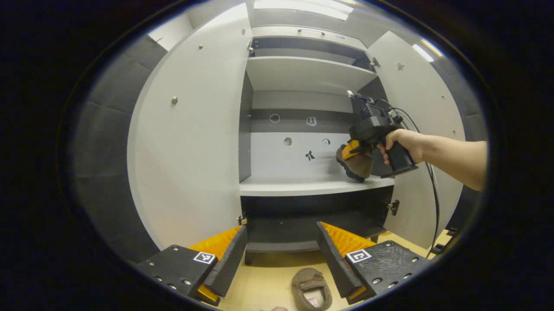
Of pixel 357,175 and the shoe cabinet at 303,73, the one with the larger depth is the shoe cabinet at 303,73.
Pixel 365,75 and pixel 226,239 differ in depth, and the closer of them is pixel 226,239.
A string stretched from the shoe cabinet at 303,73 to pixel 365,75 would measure 26.4 cm.
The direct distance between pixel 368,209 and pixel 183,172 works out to 64.4 cm.
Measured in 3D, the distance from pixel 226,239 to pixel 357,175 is 38.0 cm.
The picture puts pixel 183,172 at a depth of 13.0 cm.
